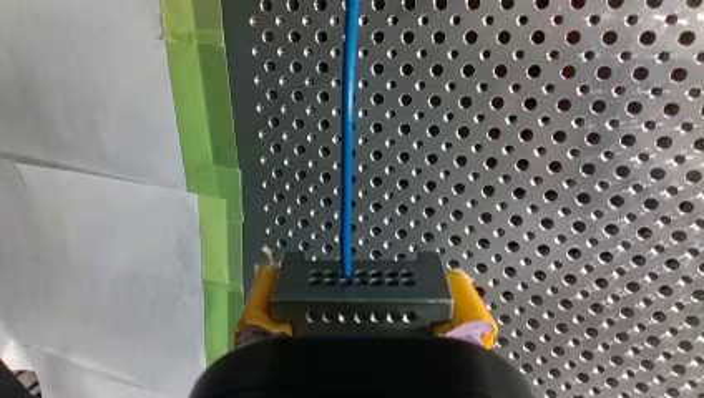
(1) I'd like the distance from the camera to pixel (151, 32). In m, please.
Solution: 0.380 meters.
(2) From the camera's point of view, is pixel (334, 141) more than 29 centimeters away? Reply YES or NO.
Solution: YES.
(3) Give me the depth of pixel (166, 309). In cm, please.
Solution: 48.5 centimeters.
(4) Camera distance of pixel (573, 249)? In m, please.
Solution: 0.352 meters.
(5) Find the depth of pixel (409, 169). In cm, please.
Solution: 36.0 centimeters.
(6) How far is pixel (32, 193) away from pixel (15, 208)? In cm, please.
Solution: 3.5 centimeters.
